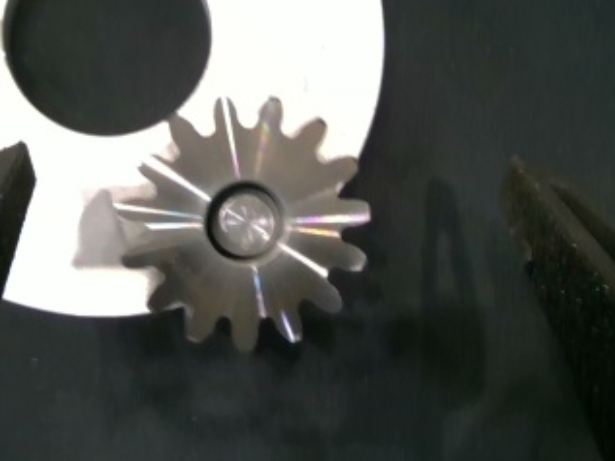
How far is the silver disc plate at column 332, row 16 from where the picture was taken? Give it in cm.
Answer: around 16.1 cm
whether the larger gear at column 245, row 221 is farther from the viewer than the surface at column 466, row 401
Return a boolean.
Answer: false
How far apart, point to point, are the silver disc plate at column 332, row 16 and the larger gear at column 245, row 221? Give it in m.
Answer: around 0.069 m
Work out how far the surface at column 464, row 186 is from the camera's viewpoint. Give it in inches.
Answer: around 7.1 in
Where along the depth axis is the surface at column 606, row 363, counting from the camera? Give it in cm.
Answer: around 10.0 cm
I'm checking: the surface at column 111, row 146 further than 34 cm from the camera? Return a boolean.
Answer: false
